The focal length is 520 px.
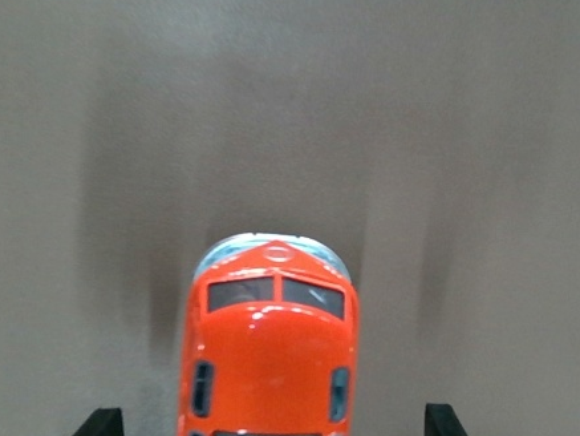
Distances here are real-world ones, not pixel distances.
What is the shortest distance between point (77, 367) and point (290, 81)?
0.387 feet

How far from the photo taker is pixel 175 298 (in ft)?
0.567

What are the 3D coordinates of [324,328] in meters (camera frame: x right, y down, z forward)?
(0.009, 0.028, 0.128)

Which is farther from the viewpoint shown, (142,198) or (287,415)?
(142,198)

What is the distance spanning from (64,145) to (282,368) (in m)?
0.101

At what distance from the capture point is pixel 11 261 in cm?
16.8

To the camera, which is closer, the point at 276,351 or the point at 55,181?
the point at 276,351

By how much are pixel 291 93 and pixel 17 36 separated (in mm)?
87

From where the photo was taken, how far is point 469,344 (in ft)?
0.595

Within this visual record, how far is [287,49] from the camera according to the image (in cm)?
16.7

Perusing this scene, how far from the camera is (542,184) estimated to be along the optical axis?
17.7 cm

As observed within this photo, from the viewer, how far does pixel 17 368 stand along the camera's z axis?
172mm

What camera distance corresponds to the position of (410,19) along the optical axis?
6.65 inches

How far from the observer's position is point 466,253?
0.584 ft

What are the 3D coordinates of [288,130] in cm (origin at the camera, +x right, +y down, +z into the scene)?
(0.0, -2.9, 17.0)

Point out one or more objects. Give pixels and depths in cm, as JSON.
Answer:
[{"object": "bus", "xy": [268, 362], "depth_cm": 12.4}]

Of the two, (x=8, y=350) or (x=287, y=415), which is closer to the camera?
(x=287, y=415)

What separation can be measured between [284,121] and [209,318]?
73 mm
